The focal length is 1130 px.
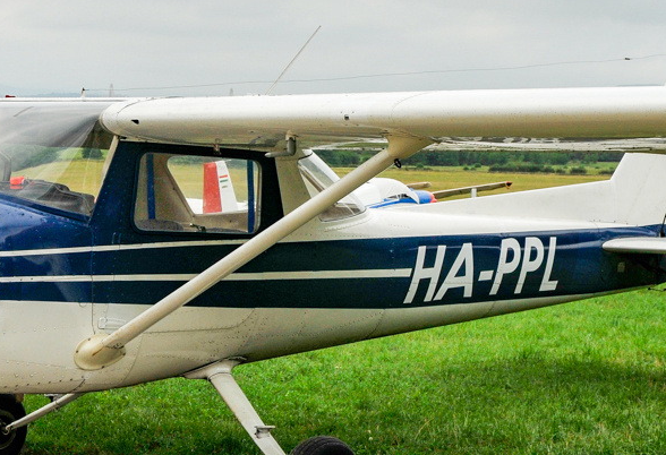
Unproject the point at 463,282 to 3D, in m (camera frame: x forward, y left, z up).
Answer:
(7.51, -0.86, -0.36)

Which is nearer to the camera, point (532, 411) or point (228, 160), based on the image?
point (228, 160)

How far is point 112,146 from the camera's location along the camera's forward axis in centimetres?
581

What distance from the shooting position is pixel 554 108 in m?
4.94

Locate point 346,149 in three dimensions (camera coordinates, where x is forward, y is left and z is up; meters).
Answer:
(6.33, -0.07, 0.44)

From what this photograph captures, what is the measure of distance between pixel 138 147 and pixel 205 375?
1.34 meters

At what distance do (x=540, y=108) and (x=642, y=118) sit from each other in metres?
0.43

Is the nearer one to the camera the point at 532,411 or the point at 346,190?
the point at 346,190

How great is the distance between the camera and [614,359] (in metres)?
10.6

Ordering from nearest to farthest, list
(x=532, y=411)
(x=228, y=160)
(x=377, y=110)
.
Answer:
(x=377, y=110) < (x=228, y=160) < (x=532, y=411)

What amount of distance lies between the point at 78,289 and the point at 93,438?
2.21 m

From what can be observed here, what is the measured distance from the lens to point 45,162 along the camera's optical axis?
5.66 m

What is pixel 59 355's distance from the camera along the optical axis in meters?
5.53

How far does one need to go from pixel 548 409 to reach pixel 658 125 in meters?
3.78

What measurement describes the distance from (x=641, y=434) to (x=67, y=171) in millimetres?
4045

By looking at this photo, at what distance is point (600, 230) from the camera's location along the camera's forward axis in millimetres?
8750

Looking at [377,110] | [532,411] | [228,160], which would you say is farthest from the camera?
[532,411]

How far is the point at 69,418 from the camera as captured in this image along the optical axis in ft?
26.6

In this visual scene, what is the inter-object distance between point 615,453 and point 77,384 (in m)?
3.23

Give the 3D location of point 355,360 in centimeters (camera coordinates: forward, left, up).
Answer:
(1074, -21, -126)

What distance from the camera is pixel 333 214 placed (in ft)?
22.2

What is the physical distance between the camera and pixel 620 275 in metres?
8.86

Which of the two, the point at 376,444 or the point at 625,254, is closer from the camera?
the point at 376,444
